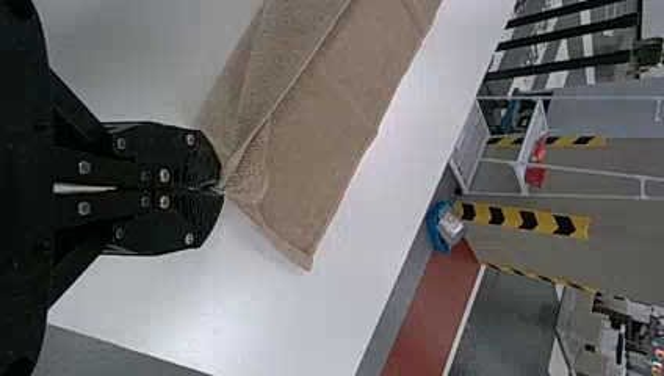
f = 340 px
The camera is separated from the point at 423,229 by 2164 millimetres.
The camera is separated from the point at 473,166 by 2438 millimetres.
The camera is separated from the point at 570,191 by 2014 millimetres.
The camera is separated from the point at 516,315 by 3758 millimetres.
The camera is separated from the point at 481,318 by 3030 millimetres.
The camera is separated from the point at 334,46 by 391 millimetres.
